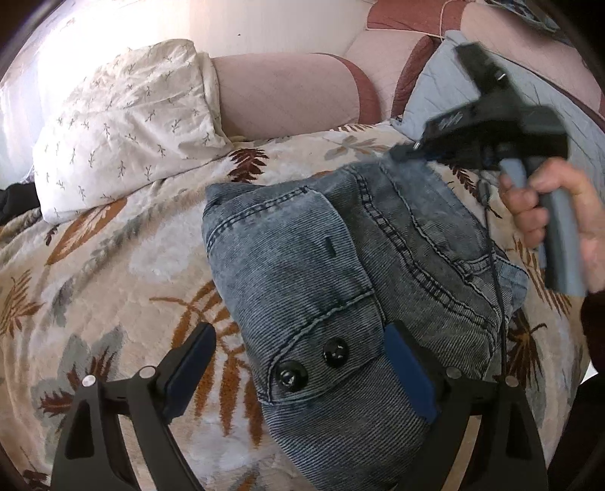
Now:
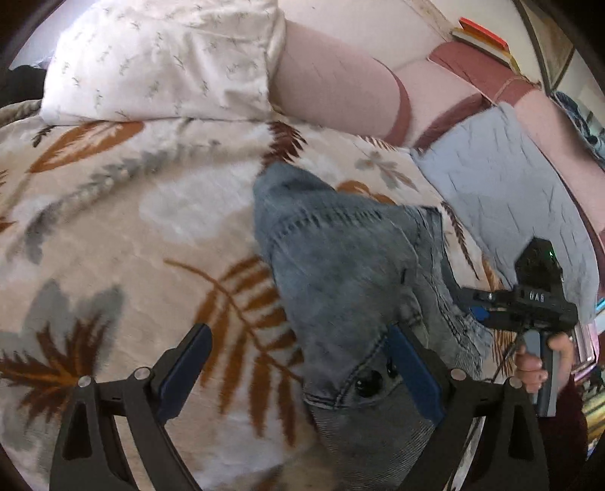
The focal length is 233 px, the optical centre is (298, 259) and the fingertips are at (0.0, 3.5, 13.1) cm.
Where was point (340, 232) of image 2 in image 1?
[251, 225]
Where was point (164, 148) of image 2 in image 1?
[143, 212]
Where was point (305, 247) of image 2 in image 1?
[221, 252]
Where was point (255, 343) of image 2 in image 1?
[224, 349]
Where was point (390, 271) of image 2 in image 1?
[302, 248]
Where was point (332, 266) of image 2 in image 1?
[241, 261]
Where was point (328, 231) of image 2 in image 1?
[239, 229]
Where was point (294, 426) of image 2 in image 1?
[261, 425]
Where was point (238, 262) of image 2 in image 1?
[207, 283]
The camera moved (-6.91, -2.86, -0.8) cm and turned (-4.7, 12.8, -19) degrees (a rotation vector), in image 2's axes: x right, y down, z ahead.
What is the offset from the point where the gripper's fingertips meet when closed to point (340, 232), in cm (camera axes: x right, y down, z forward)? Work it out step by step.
Match in image 1: (251, 225)
Lens distortion: small
Corrected for the turn = (251, 225) rotated by (4.7, -12.8, 19) degrees = (211, 179)
Shift in x = 211 − 340 = -129 px
Pixels from centre = 211 − 298 = -87 px
Depth = (focal length × move right − pixels from centre × move ahead) ÷ shift = (233 × (-6.91) − (-87) × (-0.8)) ÷ (-129) = (-1610.03 − 69.6) ÷ (-129) = -1679.63 ÷ (-129) = 13.0 cm
Right of the camera = (x − centre x) × depth ÷ focal length = (340 − 298) × 13.0 ÷ 233 = 2.3 cm
Down from the camera = (y − centre y) × depth ÷ focal length = (232 − 259) × 13.0 ÷ 233 = -1.5 cm
Offset = (right, down, depth) − fingertips = (2.3, -1.5, 13.0) − (0.0, 3.5, 13.1) = (2.3, -5.0, -0.1) cm
Is that point where the fingertips would close? no
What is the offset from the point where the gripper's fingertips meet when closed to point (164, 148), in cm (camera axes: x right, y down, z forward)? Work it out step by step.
Match in image 1: (143, 212)
Lens distortion: too large to triangulate
Depth ≈ 20.0 cm
Right of the camera ≈ -14.5 cm
Down from the camera ≈ -12.1 cm
Offset = (right, down, depth) − fingertips = (-14.5, -12.1, 20.0) − (0.0, 3.5, 13.1) = (-14.5, -15.6, 6.9) cm
Is that point where the fingertips would close? no
